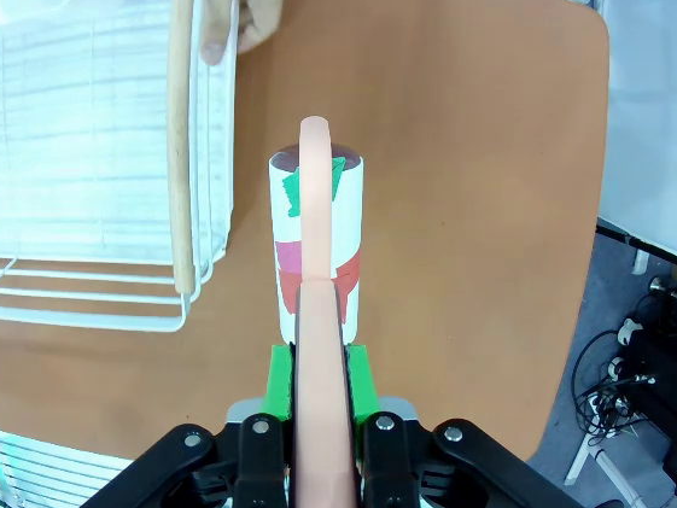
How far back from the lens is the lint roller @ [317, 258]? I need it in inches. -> 6.6
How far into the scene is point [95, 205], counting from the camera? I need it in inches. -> 16.1
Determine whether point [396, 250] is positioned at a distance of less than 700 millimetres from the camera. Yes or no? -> yes
